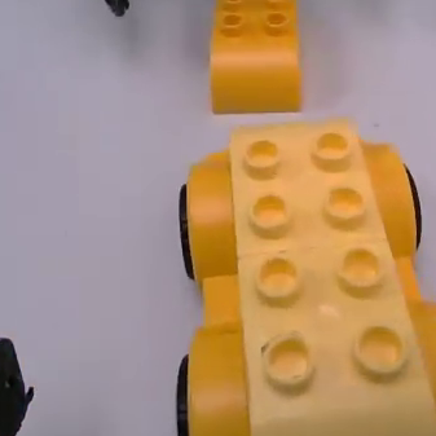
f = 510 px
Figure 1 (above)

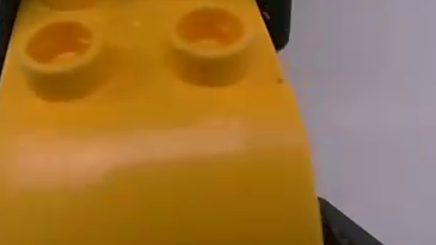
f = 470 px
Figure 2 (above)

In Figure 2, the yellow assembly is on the left.
